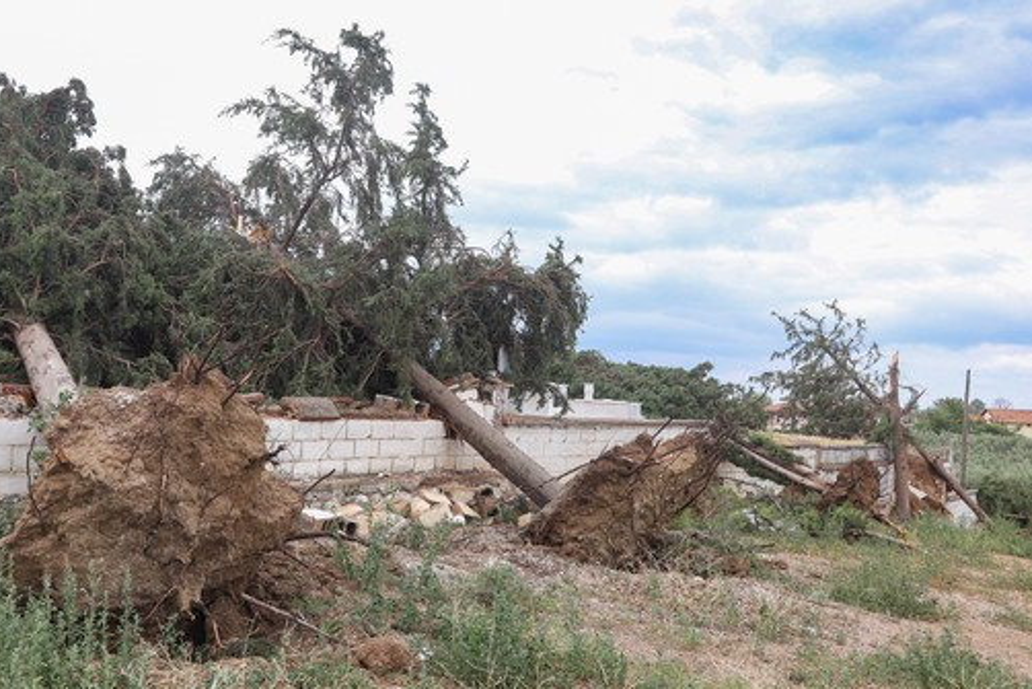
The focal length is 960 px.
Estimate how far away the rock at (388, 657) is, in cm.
447.3
